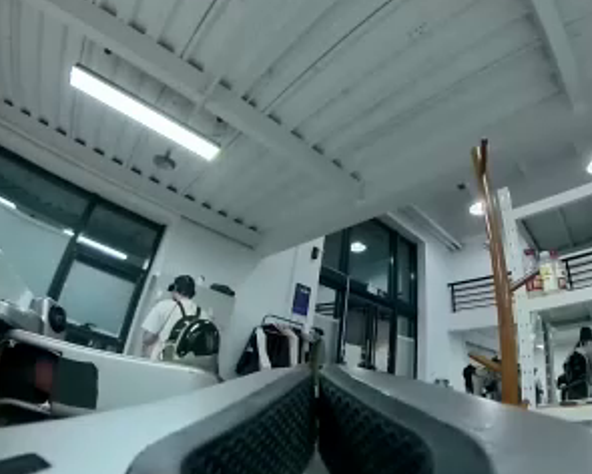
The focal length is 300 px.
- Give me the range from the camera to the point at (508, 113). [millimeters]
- Roughly 1813mm.
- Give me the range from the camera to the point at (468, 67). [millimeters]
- Roughly 1595mm.
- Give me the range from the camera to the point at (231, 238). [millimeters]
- Roughly 4040mm.
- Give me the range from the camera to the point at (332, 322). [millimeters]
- Roughly 5181mm.
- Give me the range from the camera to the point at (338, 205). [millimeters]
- Roughly 3054mm.
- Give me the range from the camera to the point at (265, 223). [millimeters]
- Roughly 4007mm.
